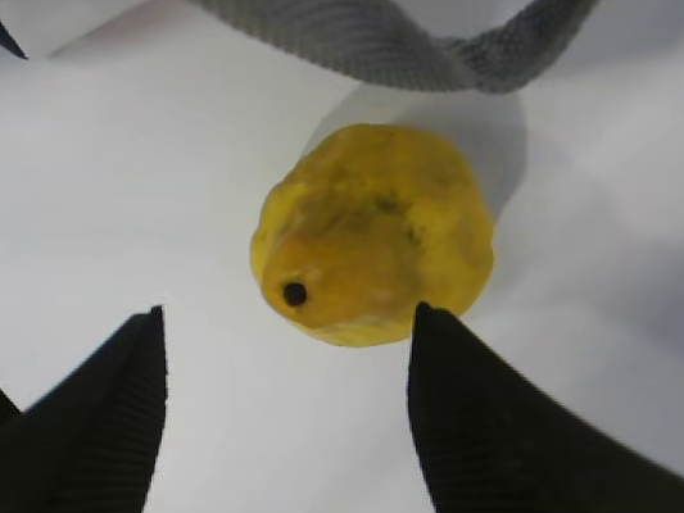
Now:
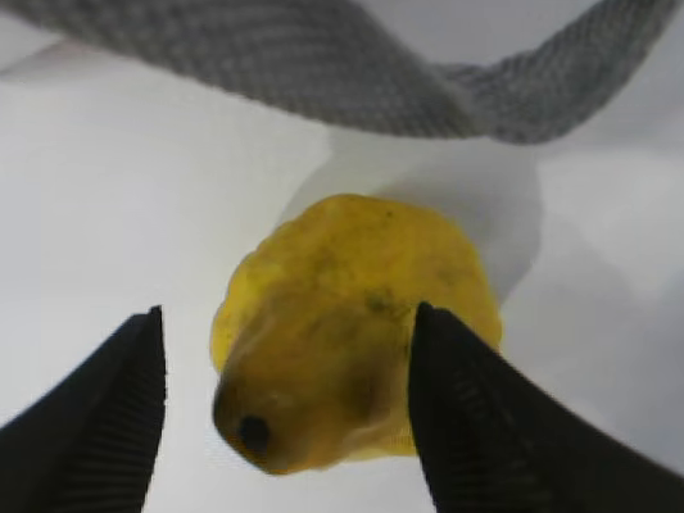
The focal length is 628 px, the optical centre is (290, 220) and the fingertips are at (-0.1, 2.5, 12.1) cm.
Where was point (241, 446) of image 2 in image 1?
[284, 307]
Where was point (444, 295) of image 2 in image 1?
[441, 196]
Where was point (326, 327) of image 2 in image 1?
[344, 220]
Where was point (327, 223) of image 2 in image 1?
[341, 148]
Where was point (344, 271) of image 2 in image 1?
[356, 180]
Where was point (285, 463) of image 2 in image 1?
[321, 315]
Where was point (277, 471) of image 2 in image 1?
[311, 324]
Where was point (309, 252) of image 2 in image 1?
[327, 169]
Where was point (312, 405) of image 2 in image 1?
[339, 272]
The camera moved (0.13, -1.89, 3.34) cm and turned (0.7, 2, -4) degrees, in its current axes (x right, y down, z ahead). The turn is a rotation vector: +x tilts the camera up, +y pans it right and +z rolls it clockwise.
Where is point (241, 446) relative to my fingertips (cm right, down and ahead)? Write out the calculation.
Match in image 1: (284, 307)
Lens distortion: small
Corrected for the turn = (284, 307) rotated by (-0.7, -2, 4) degrees = (256, 314)
Disparity in y = 314 − 446 = -132 px
Pixels from centre = 314 − 220 = 94 px
Depth = (focal length × move down − pixels from centre × move ahead) ÷ disparity = (628 × (-1.89) − 94 × 3.34) ÷ (-132) = (-1186.92 − 313.96) ÷ (-132) = -1500.88 ÷ (-132) = 11.4 cm
Right of the camera = (x − centre x) × depth ÷ focal length = (241 − 290) × 11.4 ÷ 628 = -0.9 cm
Down from the camera = (y − centre y) × depth ÷ focal length = (446 − 220) × 11.4 ÷ 628 = 4.1 cm
From the fingertips = (right, down, depth) − fingertips = (-0.9, 4.1, 11.4) − (-0.1, 2.5, 12.1) = (-0.8, 1.6, -0.7) cm
Would closing now pinch that exact spot? maybe
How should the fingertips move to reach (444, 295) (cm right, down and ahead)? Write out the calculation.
Match in image 1: (441, 196)
Lens distortion: small
Corrected for the turn = (441, 196) rotated by (-0.7, -2, 4) degrees = (419, 214)
Disparity in y = 214 − 295 = -81 px
Pixels from centre = 214 − 220 = -6 px
Depth = (focal length × move down − pixels from centre × move ahead) ÷ disparity = (628 × (-1.89) − (-6) × 3.34) ÷ (-81) = (-1186.92 − (-20.04)) ÷ (-81) = -1166.88 ÷ (-81) = 14.4 cm
Right of the camera = (x − centre x) × depth ÷ focal length = (444 − 290) × 14.4 ÷ 628 = 3.5 cm
Down from the camera = (y − centre y) × depth ÷ focal length = (295 − 220) × 14.4 ÷ 628 = 1.7 cm
From the fingertips = (right, down, depth) − fingertips = (3.5, 1.7, 14.4) − (-0.1, 2.5, 12.1) = (3.6, -0.8, 2.3) cm
Would closing now pinch that exact spot? no
